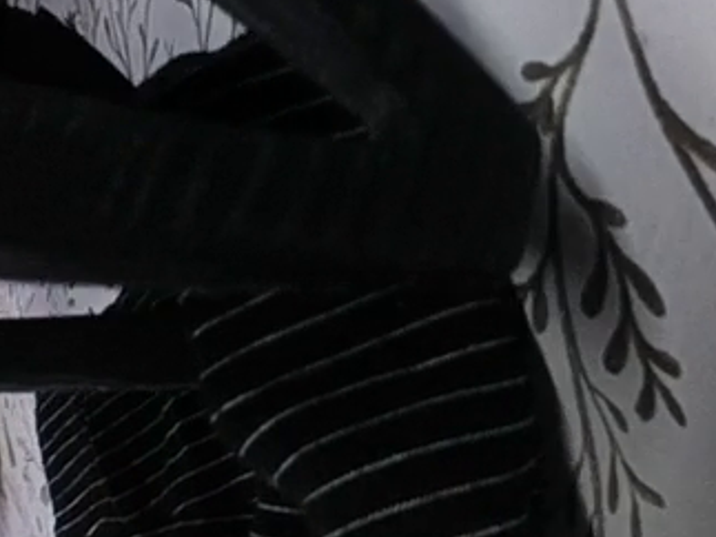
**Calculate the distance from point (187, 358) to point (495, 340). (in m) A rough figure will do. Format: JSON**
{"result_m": 0.05}

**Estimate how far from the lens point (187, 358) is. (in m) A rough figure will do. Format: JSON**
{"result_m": 0.11}

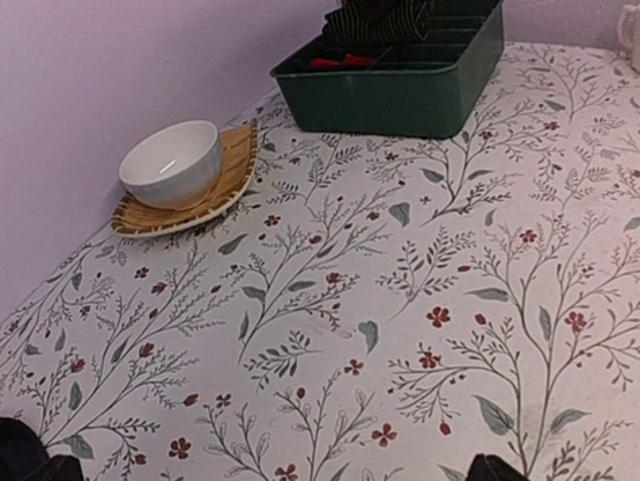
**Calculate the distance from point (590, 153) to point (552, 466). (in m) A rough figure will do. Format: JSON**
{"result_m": 0.31}

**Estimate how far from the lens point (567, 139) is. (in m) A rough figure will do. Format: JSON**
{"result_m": 0.42}

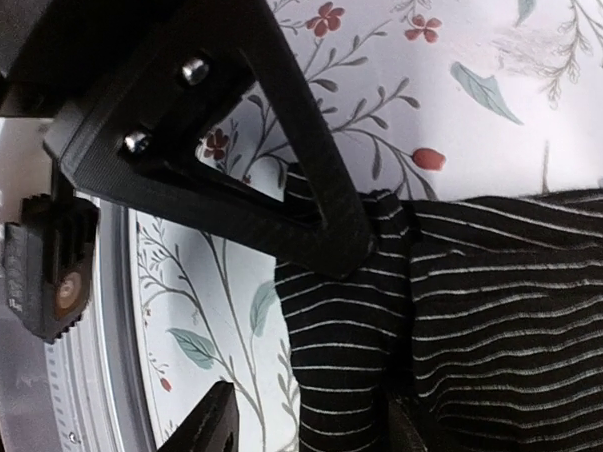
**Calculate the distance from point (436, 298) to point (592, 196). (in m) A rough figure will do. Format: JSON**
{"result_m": 0.06}

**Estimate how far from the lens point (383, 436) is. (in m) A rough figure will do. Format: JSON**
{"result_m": 0.09}

